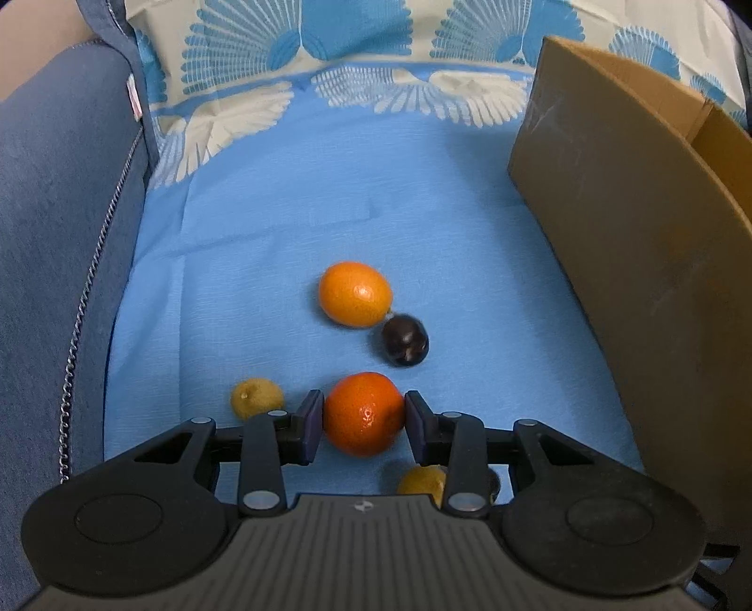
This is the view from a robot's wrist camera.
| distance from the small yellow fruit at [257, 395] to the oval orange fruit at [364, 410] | 0.06 metres |
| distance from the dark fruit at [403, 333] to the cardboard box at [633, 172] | 0.16 metres |
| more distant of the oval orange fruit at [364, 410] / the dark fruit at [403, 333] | the dark fruit |
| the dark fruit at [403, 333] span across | 0.02 metres |
